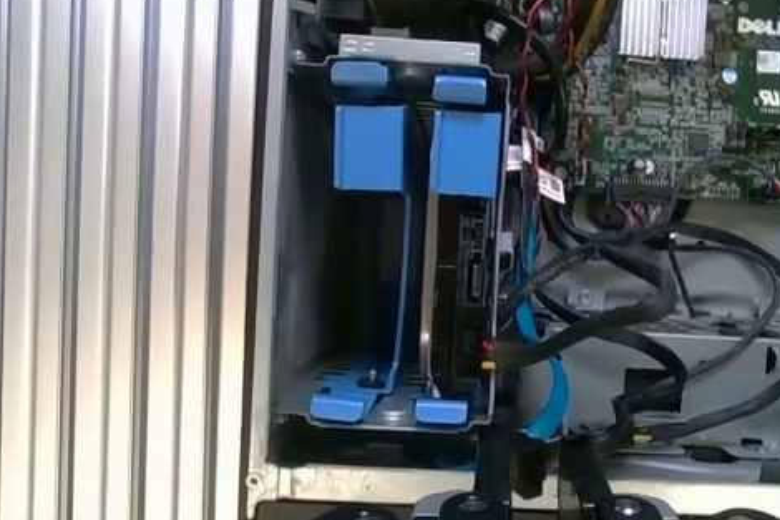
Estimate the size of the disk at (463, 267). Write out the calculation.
Actual size ~ 6.4 cm
Edge pixels: (457, 395), (467, 197)
Size in pixels = sqrt((467 - 457)**2 + (395 - 197)**2) = 198 px
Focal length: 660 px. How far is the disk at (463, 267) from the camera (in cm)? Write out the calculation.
Depth = focal length * actual size / size in pixels = 660 * 6.4 / 198 = 21.3 cm
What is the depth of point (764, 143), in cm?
34.8
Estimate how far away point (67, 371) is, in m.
0.35
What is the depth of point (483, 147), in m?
0.21
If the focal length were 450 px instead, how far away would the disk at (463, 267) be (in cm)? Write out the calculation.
Depth = focal length * actual size / size in pixels = 450 * 6.4 / 198 = 14.5 cm
